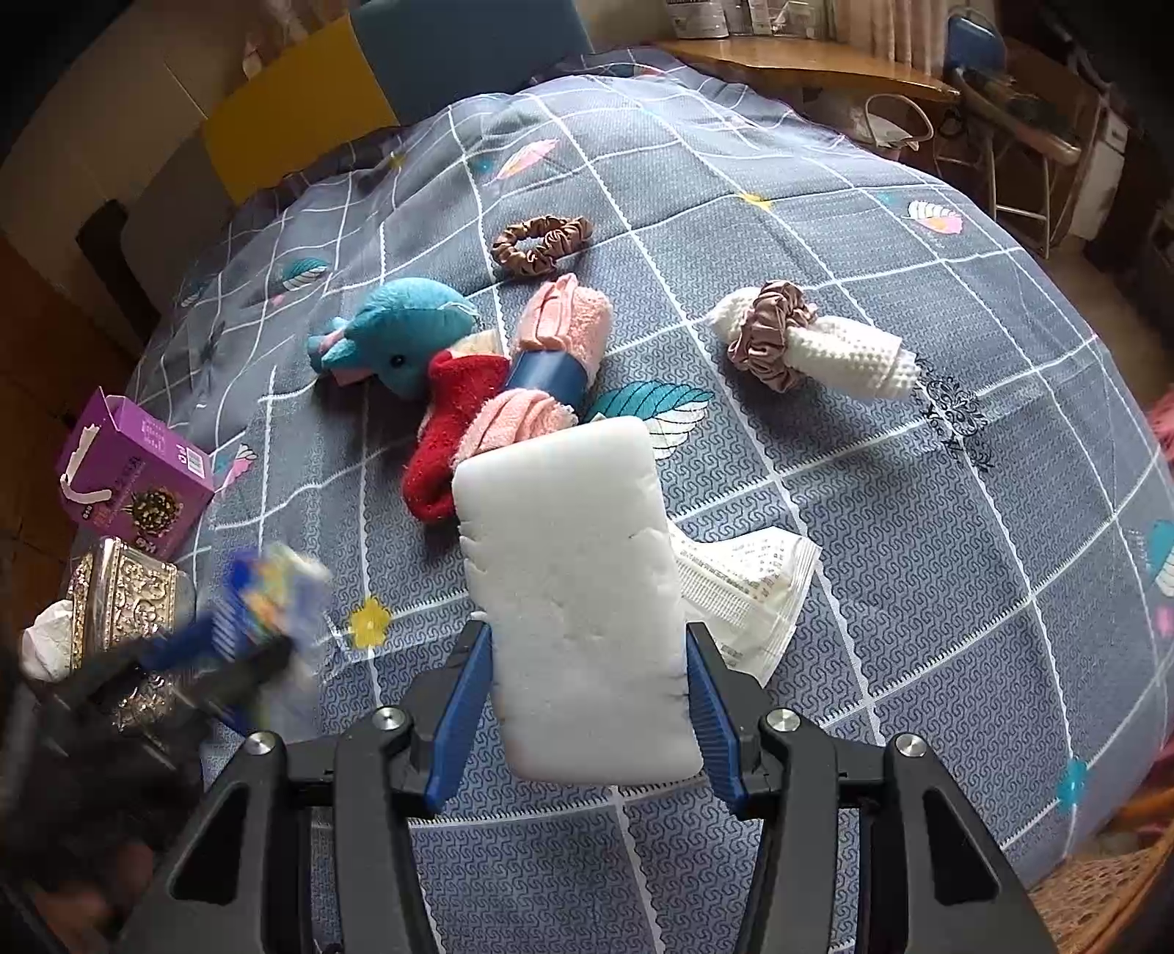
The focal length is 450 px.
**Camera-to-white tissue pack at 572,577 range, in cm?**
11.0 cm

**Can you tell how far the red sock is from the camera, in cm?**
21.8 cm

**Would the white tissue pack at 572,577 make it through a 12 cm-wide passage? Yes or no?**
yes

**Estimate how far from the lens the scrunchie at 560,236 is. Measure in cm.**
26.4 cm

**Estimate how far the white tissue pack at 572,577 lies from the white packet at 748,584 in the physical scene. Measure in cm.**
6.3 cm

